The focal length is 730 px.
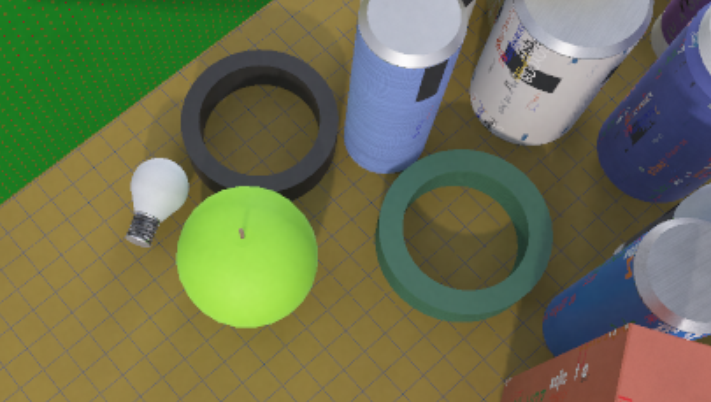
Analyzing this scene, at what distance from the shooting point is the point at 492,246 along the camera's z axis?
1.528 feet

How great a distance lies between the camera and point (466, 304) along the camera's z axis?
42.6 centimetres

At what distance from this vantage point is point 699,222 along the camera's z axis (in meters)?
0.34

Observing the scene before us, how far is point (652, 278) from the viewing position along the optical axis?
1.060 feet

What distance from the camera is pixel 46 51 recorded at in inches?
36.85

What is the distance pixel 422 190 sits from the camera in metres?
0.46

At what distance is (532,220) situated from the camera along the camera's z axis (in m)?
0.45

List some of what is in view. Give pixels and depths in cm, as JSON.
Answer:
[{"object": "can", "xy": [657, 288], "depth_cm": 32.1}]
